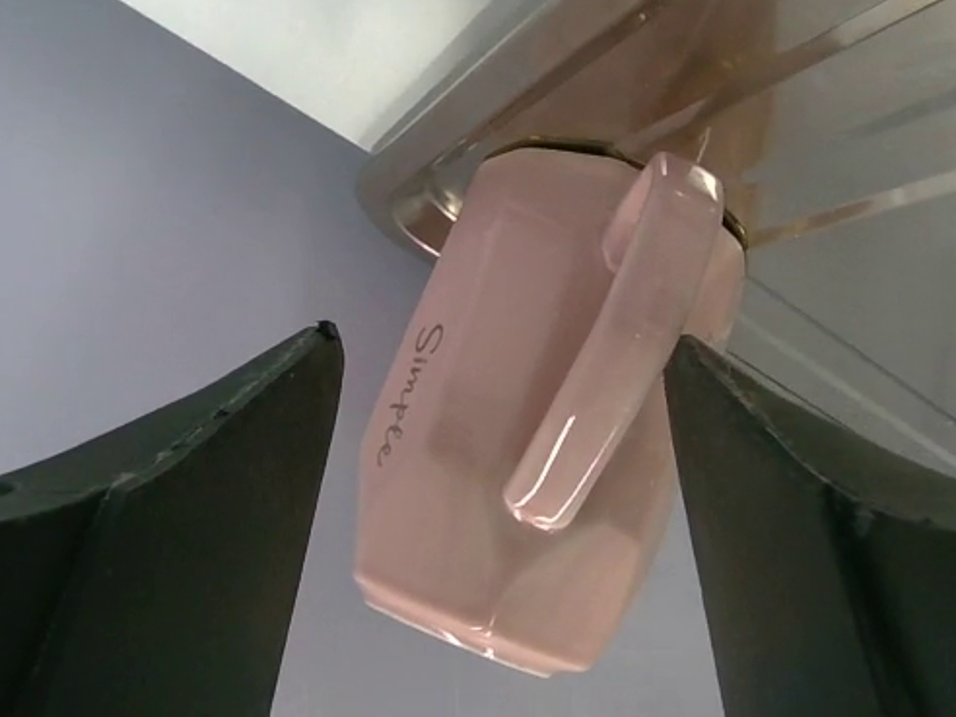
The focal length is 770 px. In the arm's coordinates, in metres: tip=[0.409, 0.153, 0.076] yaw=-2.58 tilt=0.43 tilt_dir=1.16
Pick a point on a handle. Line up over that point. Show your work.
Handle: at (659, 236)
Where the gripper would land: (598, 116)
Error right in the image ≈ 0.021 m
Error up in the image ≈ 0.017 m, after correcting for the viewing angle (in raw pixels, the point is below the landing spot)
Image right, in the arm's axes = (cos(yaw), sin(yaw)) = (cos(-2.58), sin(-2.58)) = (-0.846, -0.533)
Image up, in the arm's axes = (-sin(yaw), cos(yaw)) = (0.533, -0.846)
Move = error right × image right + error up × image up = 0.021 × (-0.846, -0.533) + 0.017 × (0.533, -0.846) = (-0.009, -0.026) m
Target = tip + move = (0.409, 0.153) + (-0.009, -0.026) = (0.400, 0.127) m
Length of the move = √((-0.009)² + (-0.026)²) = 0.028 m
Already lined up (within 0.02 m)? 0.028 ≥ 0.02, so no
